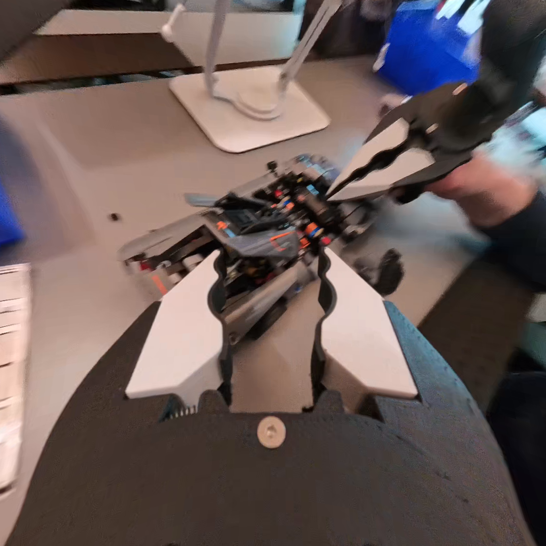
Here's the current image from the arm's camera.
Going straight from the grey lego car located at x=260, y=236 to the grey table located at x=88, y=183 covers 0.219 m.
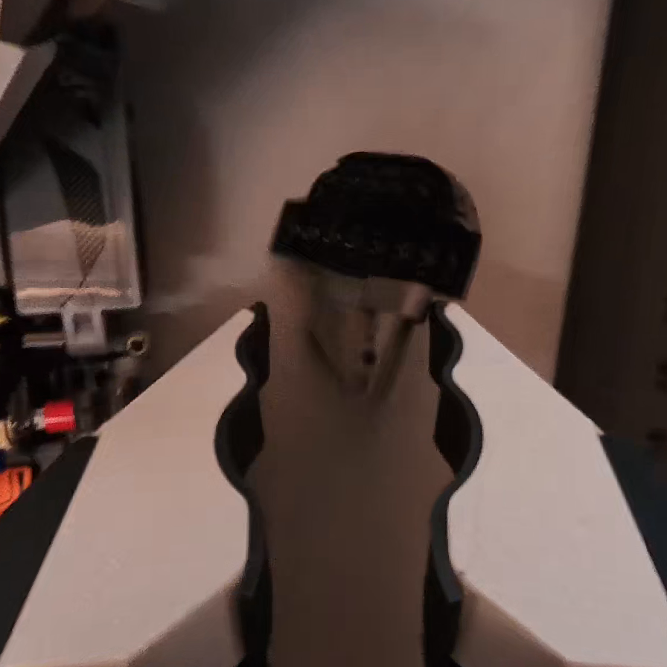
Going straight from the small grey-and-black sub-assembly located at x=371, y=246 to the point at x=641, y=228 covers 0.096 m.
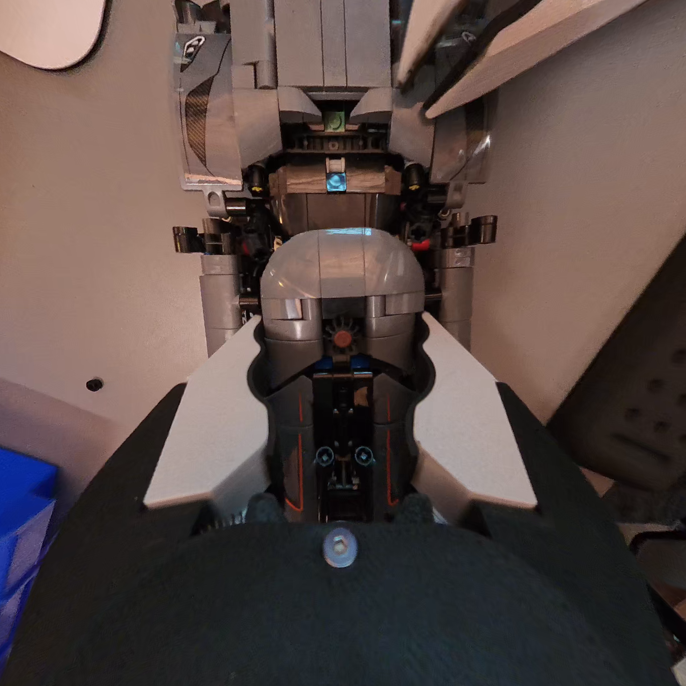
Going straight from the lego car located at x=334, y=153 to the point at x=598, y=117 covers 0.153 m.
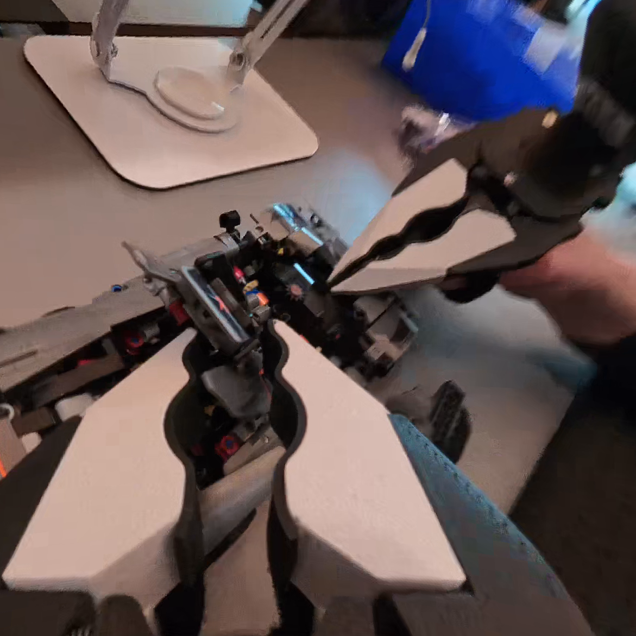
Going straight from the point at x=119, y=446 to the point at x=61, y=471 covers 0.011 m.
